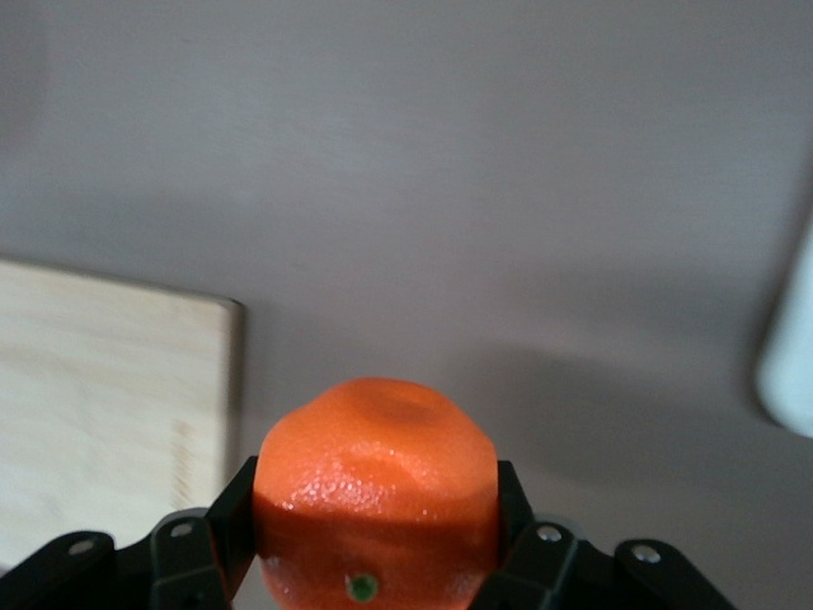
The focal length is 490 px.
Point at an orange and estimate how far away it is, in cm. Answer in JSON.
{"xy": [376, 511], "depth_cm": 12.0}
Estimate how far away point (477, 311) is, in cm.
28.8
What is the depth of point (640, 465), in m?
0.289
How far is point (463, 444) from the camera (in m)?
0.131
